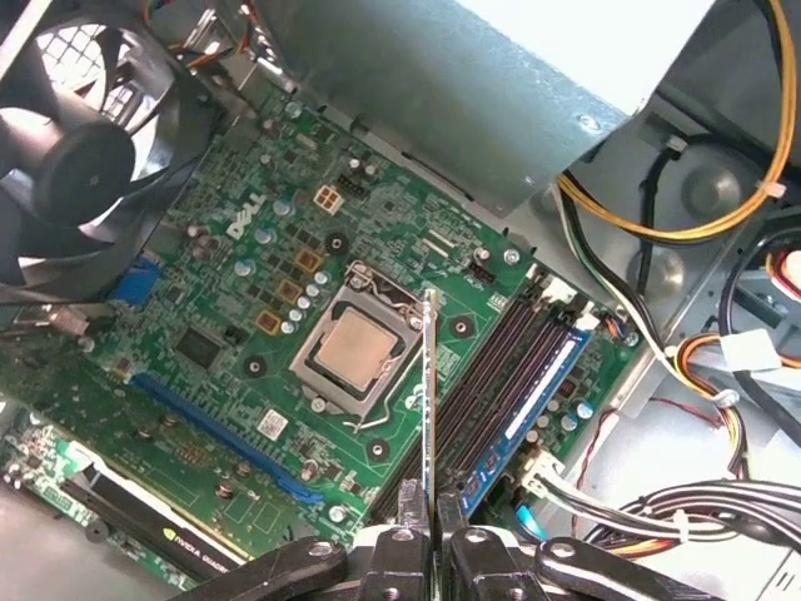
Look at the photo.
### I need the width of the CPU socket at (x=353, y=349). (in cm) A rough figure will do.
Roughly 5 cm.

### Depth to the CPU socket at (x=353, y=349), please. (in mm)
Roughly 247 mm.

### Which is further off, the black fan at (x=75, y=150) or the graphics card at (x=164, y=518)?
The graphics card.

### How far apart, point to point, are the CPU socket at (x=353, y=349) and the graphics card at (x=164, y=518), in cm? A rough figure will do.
Roughly 11 cm.

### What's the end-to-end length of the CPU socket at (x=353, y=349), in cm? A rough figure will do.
Roughly 7 cm.

